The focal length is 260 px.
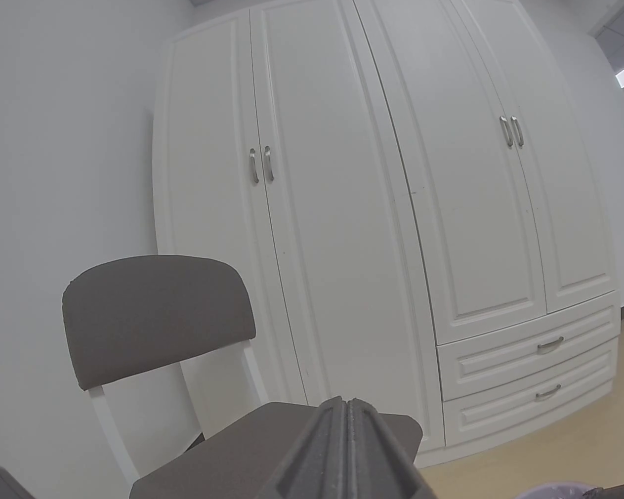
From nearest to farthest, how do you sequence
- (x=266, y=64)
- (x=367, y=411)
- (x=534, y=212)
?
(x=367, y=411) < (x=534, y=212) < (x=266, y=64)

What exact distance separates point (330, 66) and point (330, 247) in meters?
0.594

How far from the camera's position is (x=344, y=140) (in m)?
0.717

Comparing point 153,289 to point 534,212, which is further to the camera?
point 534,212

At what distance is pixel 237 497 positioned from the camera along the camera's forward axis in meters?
0.244

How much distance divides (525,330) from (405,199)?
55.2 cm

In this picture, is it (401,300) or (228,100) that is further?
(228,100)

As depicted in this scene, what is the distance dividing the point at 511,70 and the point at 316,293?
3.413 feet

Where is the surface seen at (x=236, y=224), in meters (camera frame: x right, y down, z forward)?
(-0.222, -0.074, 0.746)

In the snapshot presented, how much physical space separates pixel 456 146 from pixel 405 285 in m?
0.448

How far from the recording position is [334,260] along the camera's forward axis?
69.8 centimetres

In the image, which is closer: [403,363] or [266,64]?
[403,363]

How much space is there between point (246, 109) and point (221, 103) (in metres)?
0.102

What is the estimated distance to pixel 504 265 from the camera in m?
0.625

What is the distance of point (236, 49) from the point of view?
0.801m

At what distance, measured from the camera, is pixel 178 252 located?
772 millimetres

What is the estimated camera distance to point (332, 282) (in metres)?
0.695

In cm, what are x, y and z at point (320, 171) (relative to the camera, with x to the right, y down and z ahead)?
(2.3, -22.2, 72.0)

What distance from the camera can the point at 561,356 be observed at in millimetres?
558

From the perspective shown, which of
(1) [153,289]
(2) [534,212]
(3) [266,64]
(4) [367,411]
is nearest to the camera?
(4) [367,411]

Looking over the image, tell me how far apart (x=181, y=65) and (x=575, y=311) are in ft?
5.500

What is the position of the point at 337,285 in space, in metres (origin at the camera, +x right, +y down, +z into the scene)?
(0.068, 0.099, 0.692)

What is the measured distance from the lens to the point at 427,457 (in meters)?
0.622
